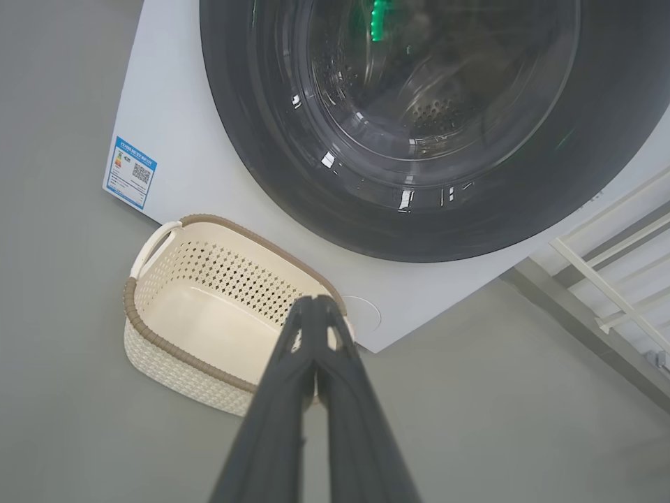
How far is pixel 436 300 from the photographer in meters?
0.557

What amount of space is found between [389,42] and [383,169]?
14.9 centimetres

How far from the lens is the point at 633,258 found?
128.3cm

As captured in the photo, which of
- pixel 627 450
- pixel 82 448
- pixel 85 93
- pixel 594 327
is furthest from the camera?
pixel 594 327

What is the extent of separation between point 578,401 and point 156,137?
1366mm

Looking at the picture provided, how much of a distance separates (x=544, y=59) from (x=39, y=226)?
2.156 feet

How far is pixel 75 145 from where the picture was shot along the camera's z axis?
561 millimetres

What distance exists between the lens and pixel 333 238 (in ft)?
1.525

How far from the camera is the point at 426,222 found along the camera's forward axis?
433 mm

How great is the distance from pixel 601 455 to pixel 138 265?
1.283m

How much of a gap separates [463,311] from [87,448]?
0.931m

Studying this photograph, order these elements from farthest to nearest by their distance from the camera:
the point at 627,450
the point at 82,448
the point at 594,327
the point at 594,327 > the point at 627,450 > the point at 82,448

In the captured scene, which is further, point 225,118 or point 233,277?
point 233,277

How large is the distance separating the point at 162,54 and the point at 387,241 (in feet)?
1.171

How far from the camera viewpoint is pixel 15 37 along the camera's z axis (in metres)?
0.595

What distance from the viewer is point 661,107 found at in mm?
306

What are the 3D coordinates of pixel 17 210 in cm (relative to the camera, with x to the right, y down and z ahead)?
(-44.3, -5.7, 44.6)

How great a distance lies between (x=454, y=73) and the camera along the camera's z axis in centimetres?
38.7

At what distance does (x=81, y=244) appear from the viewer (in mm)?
477

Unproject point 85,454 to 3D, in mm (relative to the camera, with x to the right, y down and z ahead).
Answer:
(-262, 214, 343)

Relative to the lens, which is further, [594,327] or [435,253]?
[594,327]

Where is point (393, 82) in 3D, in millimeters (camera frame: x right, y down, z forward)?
(72, -204, 408)

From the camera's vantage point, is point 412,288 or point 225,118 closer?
point 225,118
